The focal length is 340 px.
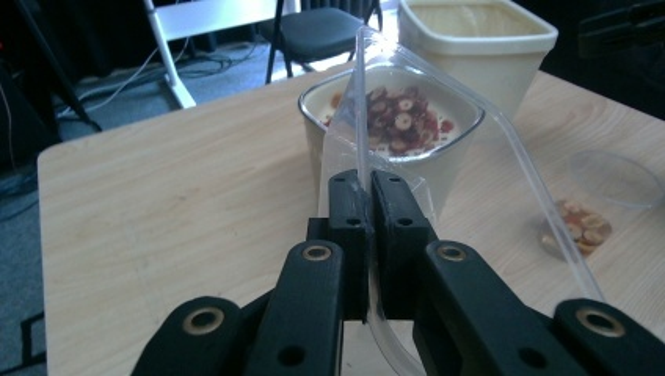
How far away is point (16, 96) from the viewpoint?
116.6cm

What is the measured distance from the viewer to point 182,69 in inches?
78.51

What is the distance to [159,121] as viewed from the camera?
51.8cm

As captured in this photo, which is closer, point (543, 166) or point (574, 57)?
point (543, 166)

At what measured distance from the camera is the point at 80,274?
325 millimetres

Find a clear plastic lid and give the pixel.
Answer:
[439,149]

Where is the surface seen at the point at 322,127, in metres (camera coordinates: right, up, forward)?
(-0.008, 0.048, 0.268)

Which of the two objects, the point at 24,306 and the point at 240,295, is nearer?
the point at 240,295

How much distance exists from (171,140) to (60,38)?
1801 mm

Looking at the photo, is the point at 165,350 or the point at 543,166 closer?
the point at 165,350

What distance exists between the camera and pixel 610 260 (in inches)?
13.16

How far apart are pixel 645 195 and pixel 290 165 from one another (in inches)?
16.88

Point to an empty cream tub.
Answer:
[474,32]

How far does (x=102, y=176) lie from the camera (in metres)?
0.43

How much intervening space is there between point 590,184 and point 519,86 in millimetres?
148

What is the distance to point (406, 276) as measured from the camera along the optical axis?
3.19 inches

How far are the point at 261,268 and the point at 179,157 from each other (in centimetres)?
22.0

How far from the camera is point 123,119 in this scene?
163.3 cm

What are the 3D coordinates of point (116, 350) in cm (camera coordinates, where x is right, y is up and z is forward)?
(-17.6, -13.2, 27.6)
